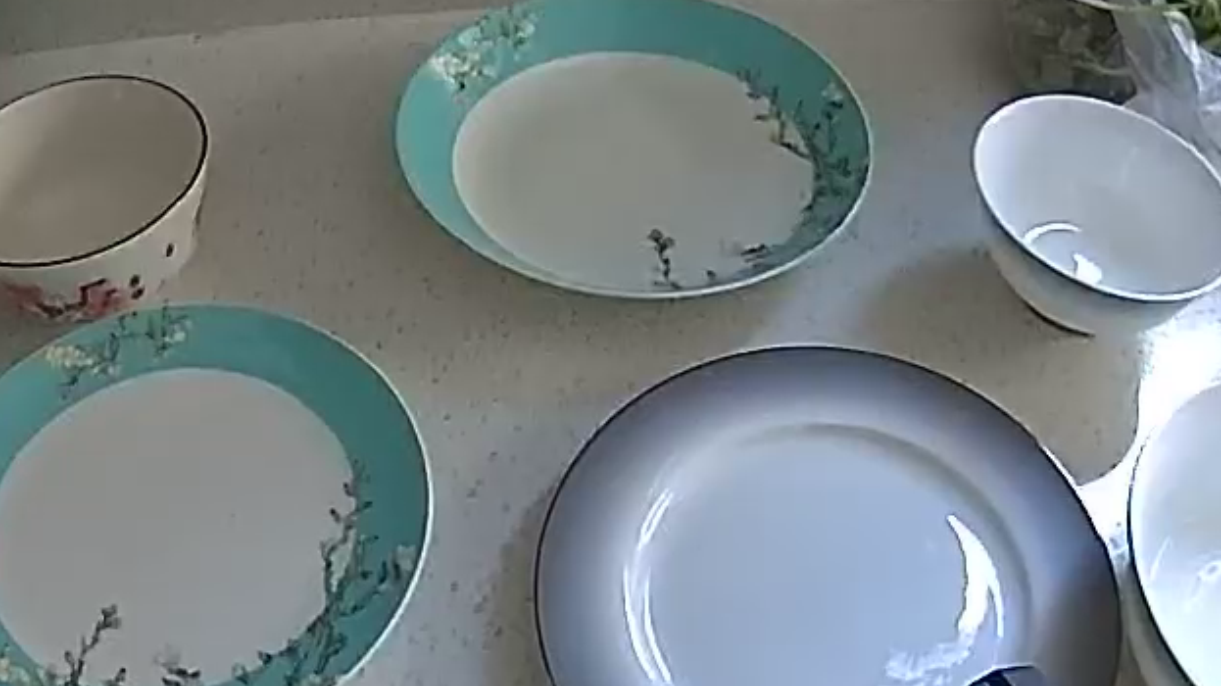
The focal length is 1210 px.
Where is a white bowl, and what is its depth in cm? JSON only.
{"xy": [73, 196], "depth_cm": 58.6}
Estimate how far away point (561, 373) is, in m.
0.530
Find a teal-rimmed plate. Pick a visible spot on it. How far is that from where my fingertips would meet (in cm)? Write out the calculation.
Where the fingertips would meet: pixel (449, 654), depth ~ 13.1 cm
Teal-rimmed plate: pixel (606, 142), depth ~ 62.4 cm
Ahead = object depth - fingertip depth = 62.4 - 13.1 = 49.3 cm
Right of the fingertips ~ 8.1 cm
Down from the fingertips ~ -13.8 cm
Total distance = sqrt(ahead**2 + right**2 + down**2) = sqrt(49.3**2 + 8.1**2 + (-13.8)**2) = 51.8 cm
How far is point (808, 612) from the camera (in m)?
0.442
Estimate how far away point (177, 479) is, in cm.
49.7
